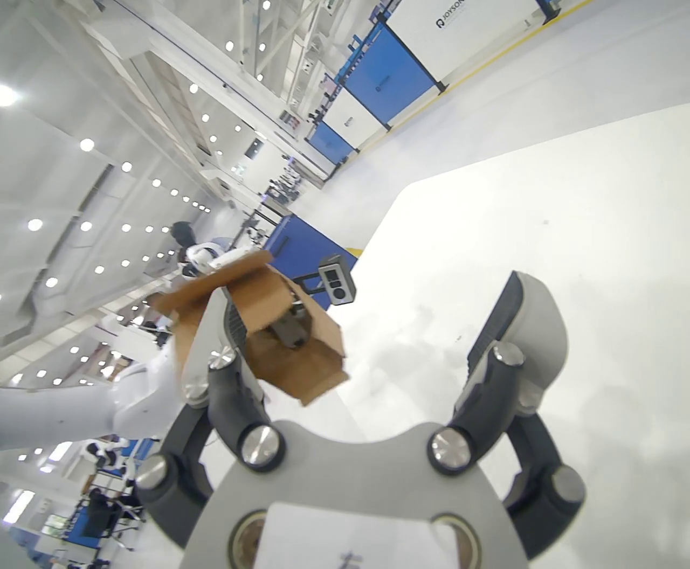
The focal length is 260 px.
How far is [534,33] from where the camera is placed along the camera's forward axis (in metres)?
2.183

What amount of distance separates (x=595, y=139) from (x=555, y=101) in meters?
1.624

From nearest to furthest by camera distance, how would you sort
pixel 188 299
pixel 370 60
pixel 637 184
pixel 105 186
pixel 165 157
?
1. pixel 188 299
2. pixel 637 184
3. pixel 370 60
4. pixel 105 186
5. pixel 165 157

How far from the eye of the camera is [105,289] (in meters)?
5.201

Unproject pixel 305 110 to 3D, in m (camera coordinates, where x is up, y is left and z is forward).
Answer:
(3.519, 1.051, 5.527)

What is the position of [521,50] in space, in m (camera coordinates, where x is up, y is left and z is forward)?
(1.985, -1.497, 2.192)

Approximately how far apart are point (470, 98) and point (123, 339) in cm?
694.5

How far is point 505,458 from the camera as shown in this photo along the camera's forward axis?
0.250 metres

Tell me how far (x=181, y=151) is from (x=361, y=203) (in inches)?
197.07

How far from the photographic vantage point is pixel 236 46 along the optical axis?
179.28 inches

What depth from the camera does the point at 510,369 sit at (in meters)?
0.069

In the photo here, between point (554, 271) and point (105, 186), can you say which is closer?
point (554, 271)

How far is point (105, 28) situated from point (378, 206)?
3681 millimetres

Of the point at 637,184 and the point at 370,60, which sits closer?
the point at 637,184

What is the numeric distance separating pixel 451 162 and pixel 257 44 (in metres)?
5.070

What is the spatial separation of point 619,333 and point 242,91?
18.234ft

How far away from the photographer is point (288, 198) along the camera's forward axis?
596.3 cm

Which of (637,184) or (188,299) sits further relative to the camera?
(637,184)

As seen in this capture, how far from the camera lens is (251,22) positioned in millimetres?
4224

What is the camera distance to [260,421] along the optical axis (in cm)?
6.5

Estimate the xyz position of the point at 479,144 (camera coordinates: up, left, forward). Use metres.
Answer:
(0.938, -0.931, 1.889)

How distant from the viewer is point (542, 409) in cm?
25.1

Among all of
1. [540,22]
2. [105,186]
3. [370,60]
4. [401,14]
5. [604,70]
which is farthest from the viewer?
[105,186]
